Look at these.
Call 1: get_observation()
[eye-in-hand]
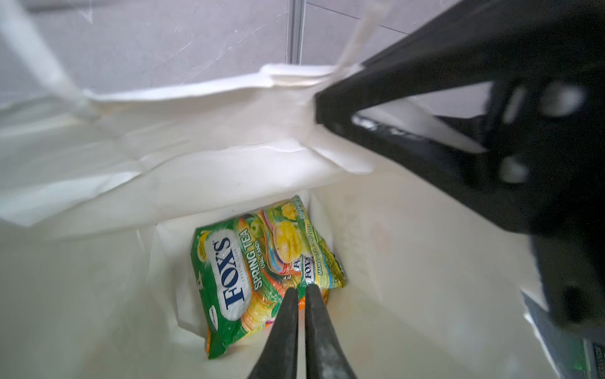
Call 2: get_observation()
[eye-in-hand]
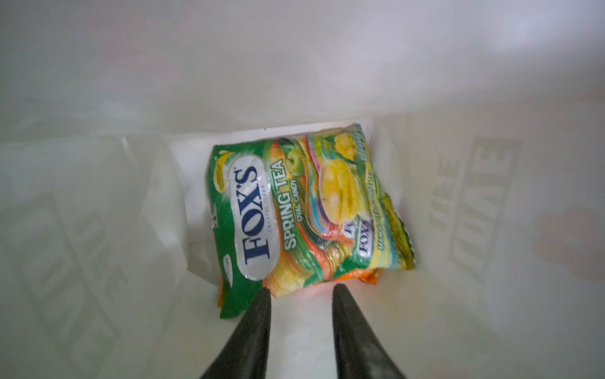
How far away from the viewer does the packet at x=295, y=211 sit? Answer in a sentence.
The packet at x=295, y=211 sits 17.2cm from the camera.
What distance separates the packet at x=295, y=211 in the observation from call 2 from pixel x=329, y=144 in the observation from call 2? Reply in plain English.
Straight-line distance, the packet at x=295, y=211 in the observation from call 2 to pixel x=329, y=144 in the observation from call 2: 6.4cm.
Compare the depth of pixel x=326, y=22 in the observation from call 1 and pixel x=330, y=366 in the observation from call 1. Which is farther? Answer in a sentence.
When pixel x=326, y=22 in the observation from call 1 and pixel x=330, y=366 in the observation from call 1 are compared by camera distance, the farther is pixel x=326, y=22 in the observation from call 1.
